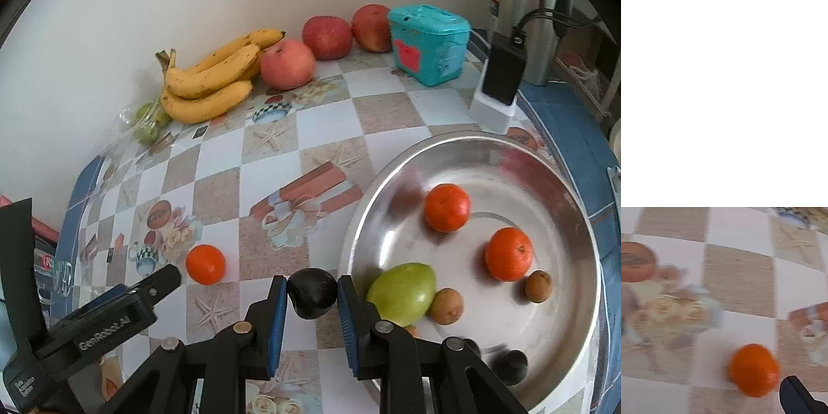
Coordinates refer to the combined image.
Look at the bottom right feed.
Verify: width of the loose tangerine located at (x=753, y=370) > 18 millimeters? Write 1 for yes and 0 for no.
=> 1
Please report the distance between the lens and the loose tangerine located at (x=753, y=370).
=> The camera is 135 millimeters from the loose tangerine located at (x=753, y=370).
